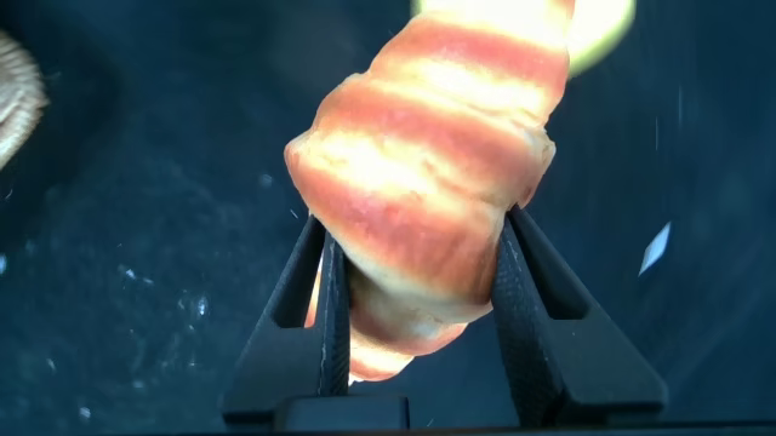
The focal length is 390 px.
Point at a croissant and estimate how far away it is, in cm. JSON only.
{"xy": [432, 193], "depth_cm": 9.0}
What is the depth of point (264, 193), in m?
0.183
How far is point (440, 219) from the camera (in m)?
0.089
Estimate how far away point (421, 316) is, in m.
0.103
